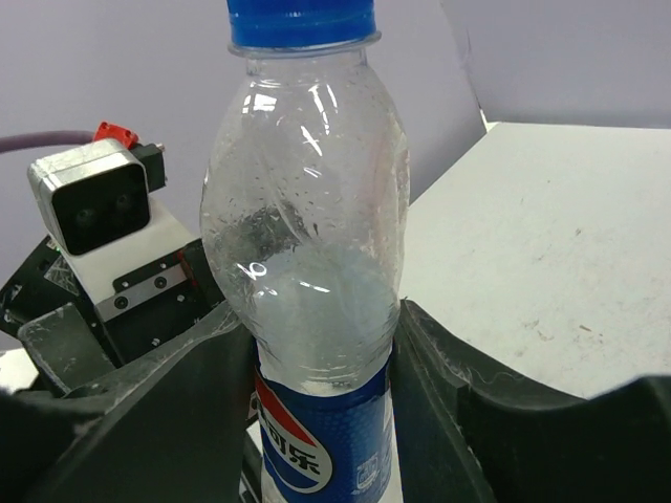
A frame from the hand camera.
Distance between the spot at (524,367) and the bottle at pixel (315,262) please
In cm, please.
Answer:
44.3
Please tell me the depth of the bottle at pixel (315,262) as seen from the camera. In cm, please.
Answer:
10.2
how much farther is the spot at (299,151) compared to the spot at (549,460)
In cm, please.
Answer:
4.6
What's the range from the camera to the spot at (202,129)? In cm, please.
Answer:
64.1
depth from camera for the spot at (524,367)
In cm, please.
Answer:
47.7
